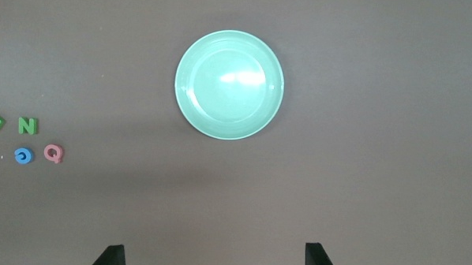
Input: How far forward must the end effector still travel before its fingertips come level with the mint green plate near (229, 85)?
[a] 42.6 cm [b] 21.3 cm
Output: a
